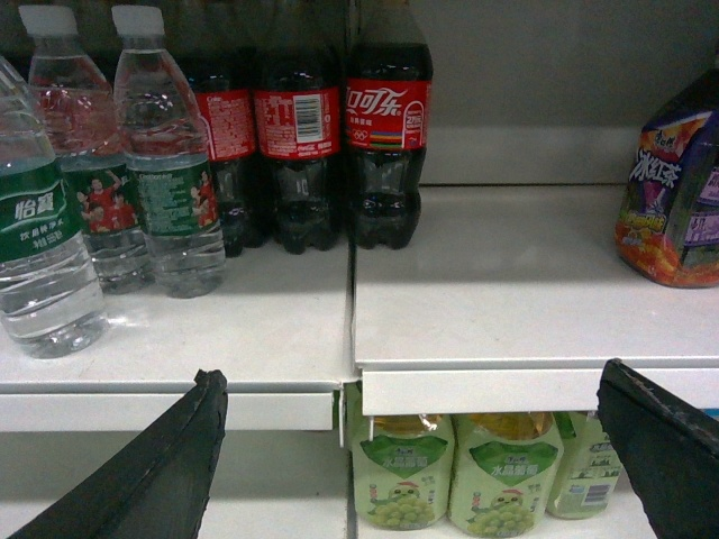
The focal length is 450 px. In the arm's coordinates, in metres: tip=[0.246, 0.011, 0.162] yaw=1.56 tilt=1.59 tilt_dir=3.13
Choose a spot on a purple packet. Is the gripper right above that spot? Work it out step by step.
Purple packet: at (673, 191)
Where the gripper would land: below the picture
Error right in the picture ~ 0.234 m
Error up in the picture ~ 0.280 m
Picture right, in the arm's axes = (cos(yaw), sin(yaw)) = (cos(1.56), sin(1.56)) = (0.011, 1.000)
Picture up, in the arm's axes = (-sin(yaw), cos(yaw)) = (-1.000, 0.011)
Move = error right * picture right + error up * picture up = 0.234 * (0.011, 1.000) + 0.280 * (-1.000, 0.011) = (-0.277, 0.237) m
New position = tip + move = (0.246, 0.011) + (-0.277, 0.237) = (-0.031, 0.248) m
Length of the move = sqrt((-0.277)**2 + 0.237**2) = 0.365 m
Lined up (within 0.02 m)? 0.365 >= 0.02, so no
